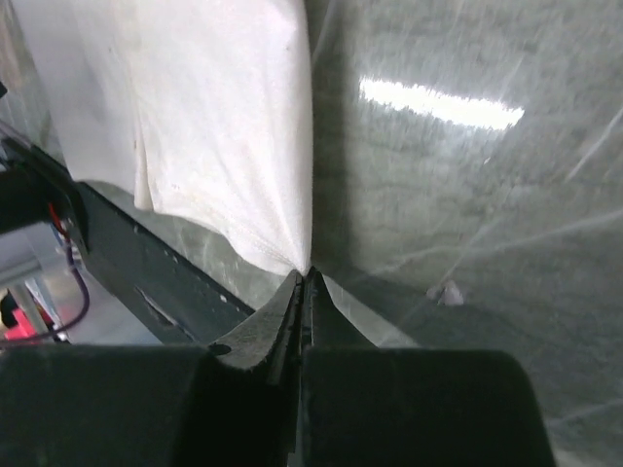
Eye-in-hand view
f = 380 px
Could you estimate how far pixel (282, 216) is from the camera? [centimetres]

Roughly 14.1 cm

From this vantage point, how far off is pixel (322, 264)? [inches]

Roughly 6.1 in

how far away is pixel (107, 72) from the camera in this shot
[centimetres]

Roughly 20.9 cm

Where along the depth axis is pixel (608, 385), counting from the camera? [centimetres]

Roughly 9.7 cm

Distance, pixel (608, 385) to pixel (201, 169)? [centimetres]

Roughly 16.7 cm

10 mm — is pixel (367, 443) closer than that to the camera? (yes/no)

No

